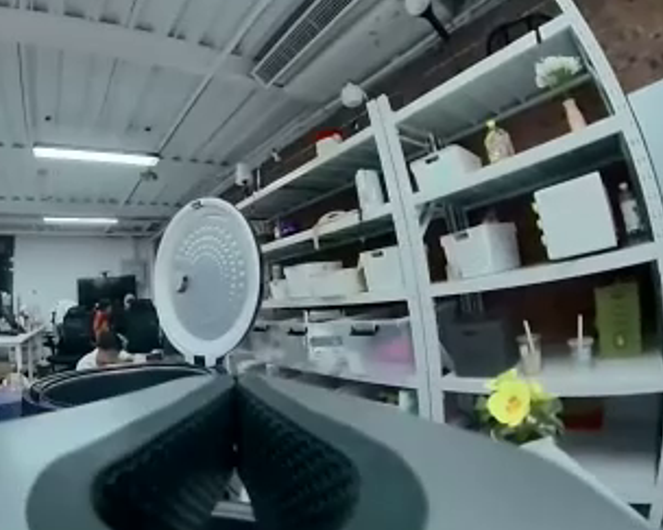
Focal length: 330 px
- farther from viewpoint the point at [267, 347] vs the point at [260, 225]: the point at [260, 225]
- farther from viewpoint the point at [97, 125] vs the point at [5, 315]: the point at [5, 315]
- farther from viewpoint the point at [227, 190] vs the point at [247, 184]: the point at [227, 190]
